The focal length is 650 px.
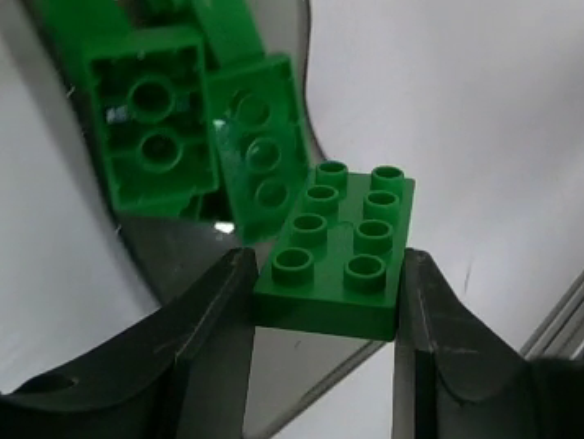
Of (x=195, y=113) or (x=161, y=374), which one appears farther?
(x=195, y=113)

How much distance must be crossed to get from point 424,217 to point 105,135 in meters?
0.194

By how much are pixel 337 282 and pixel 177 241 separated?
0.416ft

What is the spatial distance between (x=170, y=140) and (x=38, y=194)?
0.061 m

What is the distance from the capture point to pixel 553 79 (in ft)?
1.215

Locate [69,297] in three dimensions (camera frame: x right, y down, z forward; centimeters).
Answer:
(-8.0, 2.8, 23.8)

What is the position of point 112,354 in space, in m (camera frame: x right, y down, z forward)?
(-0.024, 0.018, 0.089)

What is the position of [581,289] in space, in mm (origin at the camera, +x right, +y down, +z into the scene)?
(198, 48, 428)

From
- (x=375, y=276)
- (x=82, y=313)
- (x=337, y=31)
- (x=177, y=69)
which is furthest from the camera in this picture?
(x=337, y=31)

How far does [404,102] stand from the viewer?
309 millimetres

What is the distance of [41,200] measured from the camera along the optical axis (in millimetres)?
226

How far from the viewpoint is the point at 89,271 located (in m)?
0.240

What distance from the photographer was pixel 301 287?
0.139 metres

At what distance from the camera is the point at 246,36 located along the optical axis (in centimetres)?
21.5

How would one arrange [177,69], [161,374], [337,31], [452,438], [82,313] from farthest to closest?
[337,31] > [82,313] > [177,69] > [161,374] > [452,438]

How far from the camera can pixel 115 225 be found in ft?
0.794

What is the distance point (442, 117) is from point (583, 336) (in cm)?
21.0

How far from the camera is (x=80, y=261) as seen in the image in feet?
0.780

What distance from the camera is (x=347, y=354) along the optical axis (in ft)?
0.782

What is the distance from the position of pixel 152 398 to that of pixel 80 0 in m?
0.143

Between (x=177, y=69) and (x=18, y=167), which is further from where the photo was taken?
(x=18, y=167)

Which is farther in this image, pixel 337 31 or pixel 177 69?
pixel 337 31

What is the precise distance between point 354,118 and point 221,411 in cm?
20.0
